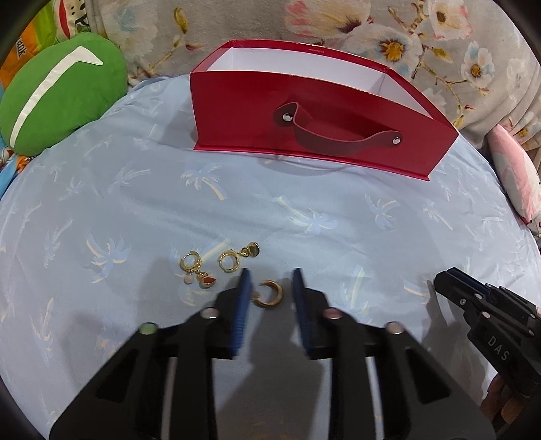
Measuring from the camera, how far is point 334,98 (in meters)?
0.17

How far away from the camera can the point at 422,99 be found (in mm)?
229

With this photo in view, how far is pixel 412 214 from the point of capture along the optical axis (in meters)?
0.19

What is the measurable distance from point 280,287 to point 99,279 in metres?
0.13

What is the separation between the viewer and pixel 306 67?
325 mm

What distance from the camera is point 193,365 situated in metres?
0.05

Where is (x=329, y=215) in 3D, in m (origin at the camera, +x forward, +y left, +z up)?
(0.173, -0.050, 0.003)

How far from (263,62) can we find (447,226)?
409 mm

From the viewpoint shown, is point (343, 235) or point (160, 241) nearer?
point (160, 241)

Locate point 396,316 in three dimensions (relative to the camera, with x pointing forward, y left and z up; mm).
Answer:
(119, -91, -70)

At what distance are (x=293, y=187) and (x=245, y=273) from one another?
0.10 metres

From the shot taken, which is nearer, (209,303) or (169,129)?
(209,303)

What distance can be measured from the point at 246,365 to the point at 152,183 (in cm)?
17.2

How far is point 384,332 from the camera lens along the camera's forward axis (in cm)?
6.1

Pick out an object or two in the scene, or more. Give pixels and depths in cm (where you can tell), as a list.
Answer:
- flowered grey blanket (389, 44)
- light blue sheet (304, 210): 17.3 cm
- green plush cushion (61, 91)

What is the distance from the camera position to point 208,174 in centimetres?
19.0

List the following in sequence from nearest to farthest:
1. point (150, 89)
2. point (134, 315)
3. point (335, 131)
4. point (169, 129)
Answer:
point (134, 315) → point (335, 131) → point (169, 129) → point (150, 89)

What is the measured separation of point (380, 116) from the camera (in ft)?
0.58
